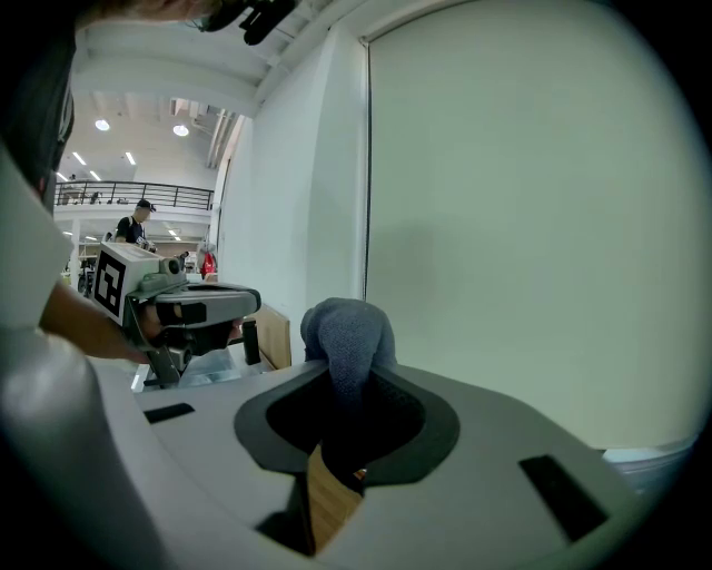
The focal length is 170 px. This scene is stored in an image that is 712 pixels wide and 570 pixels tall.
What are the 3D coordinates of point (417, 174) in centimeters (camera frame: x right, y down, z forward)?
(19.0, -32.8, 44.8)

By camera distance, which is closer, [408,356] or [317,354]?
[317,354]

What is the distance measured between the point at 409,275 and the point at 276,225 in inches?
19.72

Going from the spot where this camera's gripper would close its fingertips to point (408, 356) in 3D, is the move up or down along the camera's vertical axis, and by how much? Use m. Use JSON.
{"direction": "down", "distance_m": 0.176}

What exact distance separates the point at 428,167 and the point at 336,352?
1.823ft

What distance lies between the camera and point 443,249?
0.408 metres

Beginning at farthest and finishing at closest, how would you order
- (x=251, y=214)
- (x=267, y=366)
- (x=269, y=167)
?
(x=251, y=214), (x=269, y=167), (x=267, y=366)

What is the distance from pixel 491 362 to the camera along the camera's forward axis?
1.039 ft

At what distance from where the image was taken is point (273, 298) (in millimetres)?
587

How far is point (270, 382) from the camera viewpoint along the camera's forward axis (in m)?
0.069

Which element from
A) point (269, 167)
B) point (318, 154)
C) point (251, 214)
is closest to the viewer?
point (318, 154)

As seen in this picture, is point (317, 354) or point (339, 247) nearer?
point (317, 354)

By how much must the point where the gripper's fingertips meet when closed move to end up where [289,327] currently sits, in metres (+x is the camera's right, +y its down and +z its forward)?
(-0.202, 0.096, 0.390)

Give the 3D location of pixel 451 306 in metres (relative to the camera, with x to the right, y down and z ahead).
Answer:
(0.244, 0.067, 0.394)

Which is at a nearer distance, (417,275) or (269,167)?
(417,275)

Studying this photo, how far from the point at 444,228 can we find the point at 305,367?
45.5 cm

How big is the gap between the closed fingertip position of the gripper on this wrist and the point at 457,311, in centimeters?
38.2

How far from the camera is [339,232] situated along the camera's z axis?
0.517 metres

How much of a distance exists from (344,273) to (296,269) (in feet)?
0.515

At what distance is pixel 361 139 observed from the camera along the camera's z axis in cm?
55.1

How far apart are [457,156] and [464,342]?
1.664 feet

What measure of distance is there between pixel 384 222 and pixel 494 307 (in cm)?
40.0

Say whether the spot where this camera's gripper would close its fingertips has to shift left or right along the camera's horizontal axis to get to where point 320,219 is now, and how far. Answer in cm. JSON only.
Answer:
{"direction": "left", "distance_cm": 9.4}

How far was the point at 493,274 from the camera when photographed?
12.90 inches

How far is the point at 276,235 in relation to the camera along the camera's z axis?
56.9 centimetres

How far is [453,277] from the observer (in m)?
0.392

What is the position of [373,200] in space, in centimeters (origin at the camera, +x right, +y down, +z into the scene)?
(6.0, -28.0, 55.4)
